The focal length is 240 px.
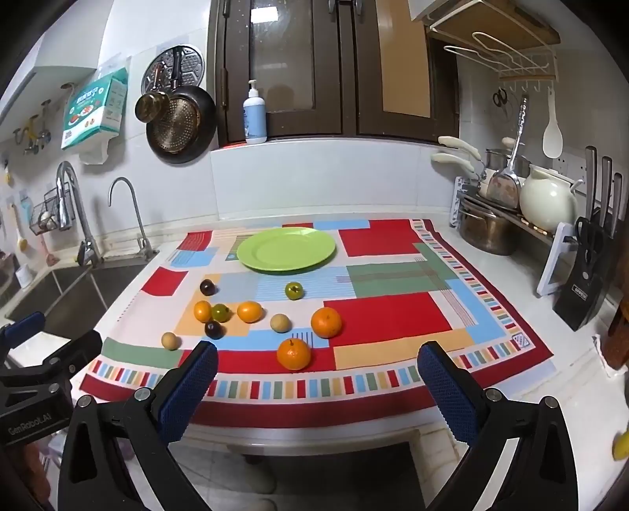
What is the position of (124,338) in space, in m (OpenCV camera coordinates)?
(-0.323, 0.113, 0.296)

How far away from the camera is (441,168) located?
61.0 cm

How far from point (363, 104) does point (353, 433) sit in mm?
742

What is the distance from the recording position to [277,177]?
60.7 centimetres

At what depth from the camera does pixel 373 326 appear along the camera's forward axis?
33.4 centimetres

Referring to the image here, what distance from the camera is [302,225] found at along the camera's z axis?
648mm

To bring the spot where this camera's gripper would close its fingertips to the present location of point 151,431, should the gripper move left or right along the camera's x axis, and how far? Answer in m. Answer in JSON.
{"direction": "left", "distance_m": 0.049}

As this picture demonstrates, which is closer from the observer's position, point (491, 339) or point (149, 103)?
point (491, 339)

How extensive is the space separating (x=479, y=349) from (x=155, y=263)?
715 mm

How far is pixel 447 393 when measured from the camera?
0.247 feet

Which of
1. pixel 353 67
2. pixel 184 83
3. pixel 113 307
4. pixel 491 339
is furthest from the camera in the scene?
pixel 353 67

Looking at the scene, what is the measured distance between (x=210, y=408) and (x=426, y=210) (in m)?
0.72

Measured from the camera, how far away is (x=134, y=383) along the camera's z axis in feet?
0.75

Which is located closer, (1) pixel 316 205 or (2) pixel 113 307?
(2) pixel 113 307

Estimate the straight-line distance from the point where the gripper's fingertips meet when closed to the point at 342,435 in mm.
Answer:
144

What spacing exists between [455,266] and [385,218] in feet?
0.86

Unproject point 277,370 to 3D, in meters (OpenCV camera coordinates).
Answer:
(-0.049, 0.120, 0.273)

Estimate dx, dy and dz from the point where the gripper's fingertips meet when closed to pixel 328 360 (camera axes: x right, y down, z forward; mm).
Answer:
(12, 75, 156)

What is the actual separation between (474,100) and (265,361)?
2.834 ft

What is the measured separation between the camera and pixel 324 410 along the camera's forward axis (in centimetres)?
22.3

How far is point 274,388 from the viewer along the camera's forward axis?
0.25m

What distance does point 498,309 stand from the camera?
0.34 meters

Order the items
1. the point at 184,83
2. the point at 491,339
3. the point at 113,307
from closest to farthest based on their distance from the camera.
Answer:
the point at 491,339, the point at 113,307, the point at 184,83

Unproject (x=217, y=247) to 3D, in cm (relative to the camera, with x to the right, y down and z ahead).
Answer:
(-25.9, -5.8, 58.3)

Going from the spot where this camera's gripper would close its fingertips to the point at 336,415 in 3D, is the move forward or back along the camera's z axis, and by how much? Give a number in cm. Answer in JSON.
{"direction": "forward", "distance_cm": 8.8}

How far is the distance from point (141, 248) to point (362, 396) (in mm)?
656

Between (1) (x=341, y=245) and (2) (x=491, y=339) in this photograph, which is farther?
(1) (x=341, y=245)
